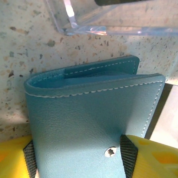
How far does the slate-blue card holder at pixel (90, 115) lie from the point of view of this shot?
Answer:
2.8 inches
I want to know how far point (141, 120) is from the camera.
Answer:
3.5 inches
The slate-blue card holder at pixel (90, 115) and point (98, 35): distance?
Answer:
1.7 inches
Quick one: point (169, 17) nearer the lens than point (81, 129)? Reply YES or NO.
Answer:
NO
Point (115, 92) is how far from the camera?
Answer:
2.8 inches
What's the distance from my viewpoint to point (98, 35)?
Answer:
3.1 inches
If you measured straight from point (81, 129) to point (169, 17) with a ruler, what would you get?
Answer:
4.0 inches
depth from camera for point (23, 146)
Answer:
2.7 inches
